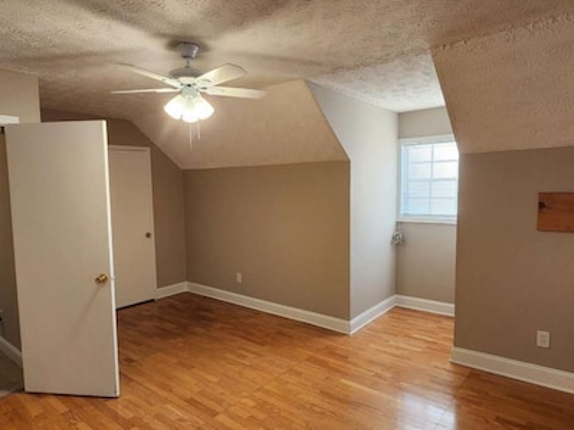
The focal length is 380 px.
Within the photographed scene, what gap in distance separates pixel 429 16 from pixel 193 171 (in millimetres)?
3690

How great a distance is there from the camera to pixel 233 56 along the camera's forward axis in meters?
2.42

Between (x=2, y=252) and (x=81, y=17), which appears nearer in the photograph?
(x=81, y=17)

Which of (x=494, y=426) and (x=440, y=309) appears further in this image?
(x=440, y=309)

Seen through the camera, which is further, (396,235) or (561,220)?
(396,235)

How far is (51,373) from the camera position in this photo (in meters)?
2.60

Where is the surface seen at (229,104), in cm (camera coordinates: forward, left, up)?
(353, 54, 103)

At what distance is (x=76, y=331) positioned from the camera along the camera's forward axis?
257cm

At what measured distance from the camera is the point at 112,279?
2.55 m

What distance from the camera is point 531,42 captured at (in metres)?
2.05

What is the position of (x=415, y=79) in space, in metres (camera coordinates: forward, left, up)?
(3.01, -0.99, 1.05)

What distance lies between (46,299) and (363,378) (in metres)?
2.32

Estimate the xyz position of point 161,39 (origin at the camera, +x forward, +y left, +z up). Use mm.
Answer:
(2082, 694, 969)

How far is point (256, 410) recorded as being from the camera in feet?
8.06

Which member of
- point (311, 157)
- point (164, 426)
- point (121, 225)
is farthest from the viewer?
point (121, 225)

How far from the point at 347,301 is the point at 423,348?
772 millimetres

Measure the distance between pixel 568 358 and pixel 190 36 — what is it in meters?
3.21

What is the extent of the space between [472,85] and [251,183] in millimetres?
2554

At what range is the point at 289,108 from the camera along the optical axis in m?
3.32

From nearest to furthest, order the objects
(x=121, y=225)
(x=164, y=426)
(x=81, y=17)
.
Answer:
(x=81, y=17)
(x=164, y=426)
(x=121, y=225)

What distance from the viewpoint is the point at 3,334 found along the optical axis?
3.28 meters

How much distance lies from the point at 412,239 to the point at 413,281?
1.58 ft

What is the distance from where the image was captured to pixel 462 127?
9.02ft
